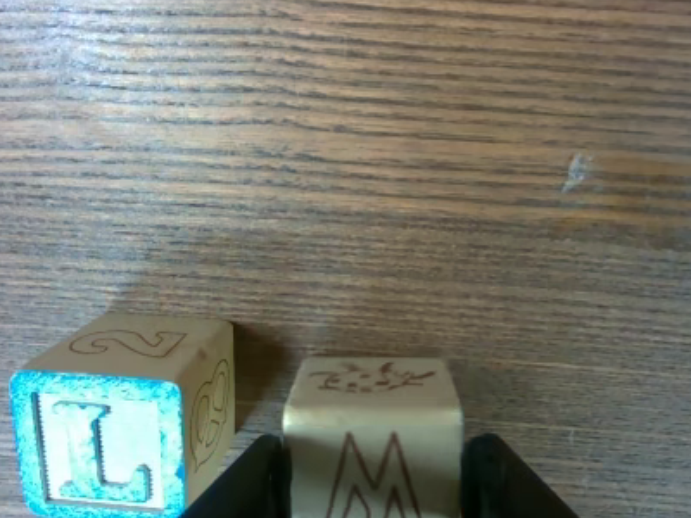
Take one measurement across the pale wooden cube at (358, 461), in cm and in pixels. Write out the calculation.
Real span ≈ 2.8 cm
Endpoints: (292, 461), (460, 461)
Apparent span = 460 - 292 = 168 px
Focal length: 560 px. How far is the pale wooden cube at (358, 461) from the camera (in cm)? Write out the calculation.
Depth = focal length × real span / apparent span = 560 × 2.8 / 168 = 9.3 cm
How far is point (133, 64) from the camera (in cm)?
11.1
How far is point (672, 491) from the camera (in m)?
0.127
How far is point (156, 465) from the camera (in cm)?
9.8
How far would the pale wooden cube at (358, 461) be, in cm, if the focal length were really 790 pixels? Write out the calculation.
Depth = focal length × real span / apparent span = 790 × 2.8 / 168 = 13.2 cm
